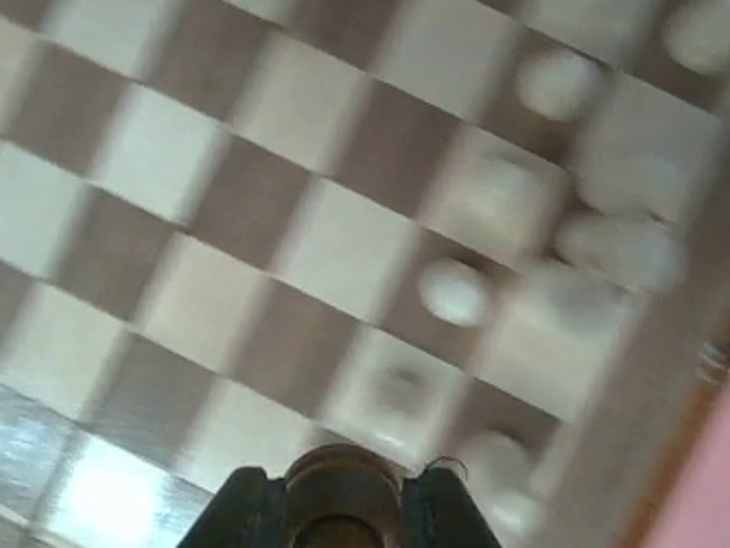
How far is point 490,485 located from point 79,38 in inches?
6.54

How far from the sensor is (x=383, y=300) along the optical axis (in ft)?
0.77

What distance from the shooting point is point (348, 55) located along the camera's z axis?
9.10 inches

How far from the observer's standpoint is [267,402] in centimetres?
23.9

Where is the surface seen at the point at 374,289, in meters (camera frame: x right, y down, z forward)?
(0.002, 0.004, 0.236)

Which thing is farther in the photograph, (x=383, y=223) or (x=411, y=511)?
(x=383, y=223)

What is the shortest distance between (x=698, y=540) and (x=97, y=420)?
178mm

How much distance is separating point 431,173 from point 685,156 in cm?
6.9

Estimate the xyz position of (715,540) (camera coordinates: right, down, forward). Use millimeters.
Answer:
(103, 78, 260)

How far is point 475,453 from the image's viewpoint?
236 millimetres

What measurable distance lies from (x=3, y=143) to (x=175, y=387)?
3.31 inches

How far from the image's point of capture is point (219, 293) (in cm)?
23.6

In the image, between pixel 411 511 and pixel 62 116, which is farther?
pixel 62 116

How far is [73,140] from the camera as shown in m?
0.23

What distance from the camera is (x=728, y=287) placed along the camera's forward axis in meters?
0.23

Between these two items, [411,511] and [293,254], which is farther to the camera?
[293,254]

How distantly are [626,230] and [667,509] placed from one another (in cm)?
10.4

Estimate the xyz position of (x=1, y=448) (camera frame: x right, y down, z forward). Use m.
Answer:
(-0.102, 0.049, 0.240)

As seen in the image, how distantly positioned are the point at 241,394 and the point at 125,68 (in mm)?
96

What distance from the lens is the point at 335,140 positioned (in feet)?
0.76

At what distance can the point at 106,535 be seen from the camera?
242 millimetres
